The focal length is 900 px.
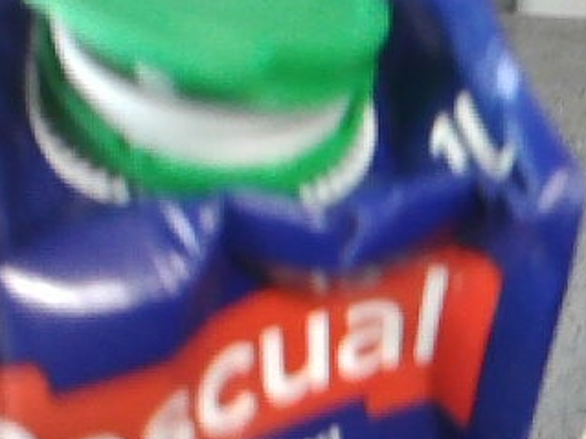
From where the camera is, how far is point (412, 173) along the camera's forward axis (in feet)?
0.27

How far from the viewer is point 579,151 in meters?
0.43

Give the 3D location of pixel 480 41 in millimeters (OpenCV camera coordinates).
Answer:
(17, -16, 82)

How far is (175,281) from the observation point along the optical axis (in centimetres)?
6.6

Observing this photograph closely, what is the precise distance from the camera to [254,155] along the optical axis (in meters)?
0.07

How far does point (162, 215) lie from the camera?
2.69 inches

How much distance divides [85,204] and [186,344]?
1.3 cm

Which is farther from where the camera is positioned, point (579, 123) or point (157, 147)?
point (579, 123)

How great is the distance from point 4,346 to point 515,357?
0.139 ft

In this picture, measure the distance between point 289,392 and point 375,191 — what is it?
0.02m

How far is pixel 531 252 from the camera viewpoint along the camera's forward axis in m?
0.07

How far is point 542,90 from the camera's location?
0.48 m

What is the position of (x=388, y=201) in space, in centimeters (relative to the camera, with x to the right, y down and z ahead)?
(0.8, -0.1, 7.3)

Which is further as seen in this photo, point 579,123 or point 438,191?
point 579,123

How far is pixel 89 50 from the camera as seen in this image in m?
0.07

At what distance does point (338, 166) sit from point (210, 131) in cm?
1.1

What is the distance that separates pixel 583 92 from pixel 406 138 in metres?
0.43

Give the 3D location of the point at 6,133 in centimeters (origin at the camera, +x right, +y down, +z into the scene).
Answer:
(-2.2, -0.7, 7.1)

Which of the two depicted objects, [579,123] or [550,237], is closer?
[550,237]

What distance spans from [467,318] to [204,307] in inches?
0.95

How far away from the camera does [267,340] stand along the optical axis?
73 millimetres
